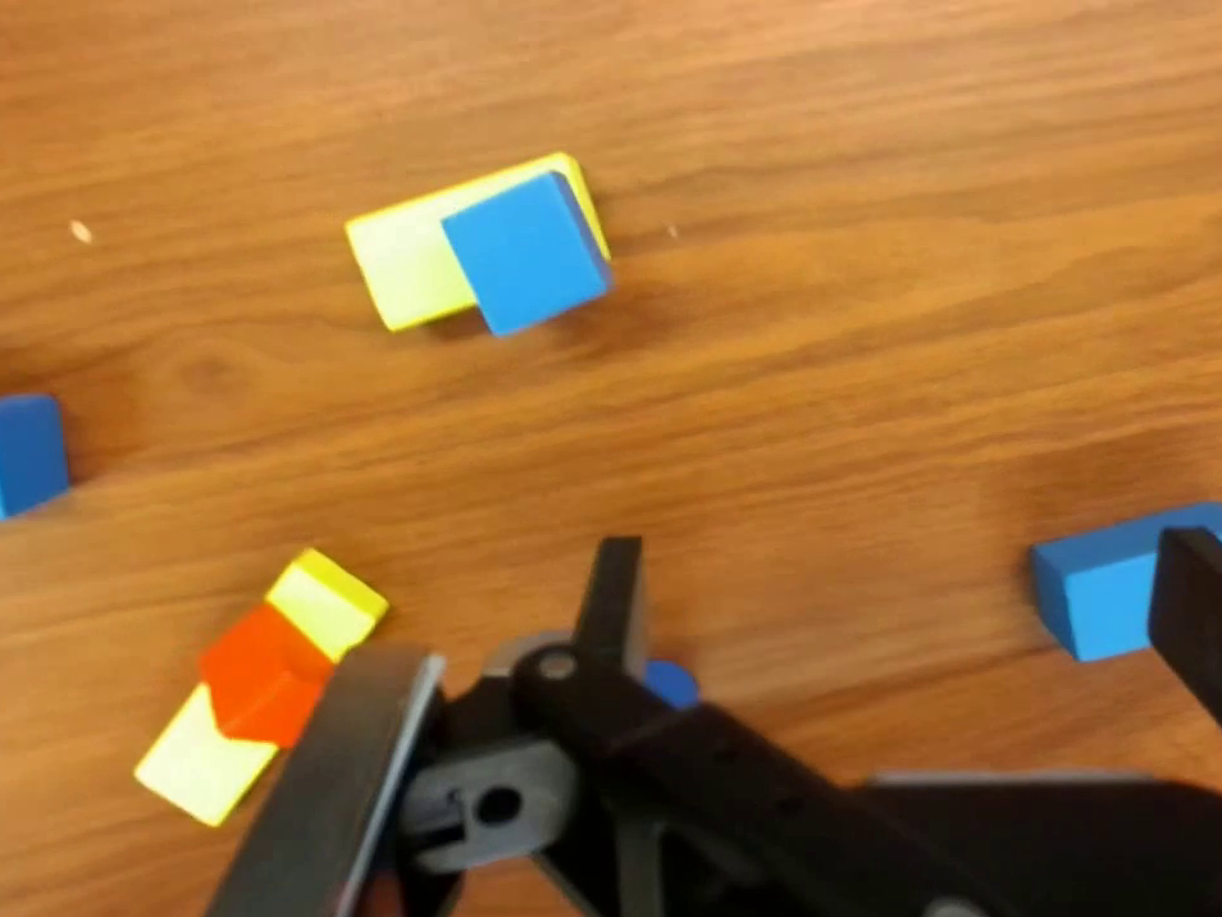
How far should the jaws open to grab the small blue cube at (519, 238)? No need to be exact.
3 centimeters
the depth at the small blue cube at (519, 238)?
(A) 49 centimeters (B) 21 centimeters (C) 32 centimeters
B
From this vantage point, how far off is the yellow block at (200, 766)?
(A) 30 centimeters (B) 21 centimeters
A
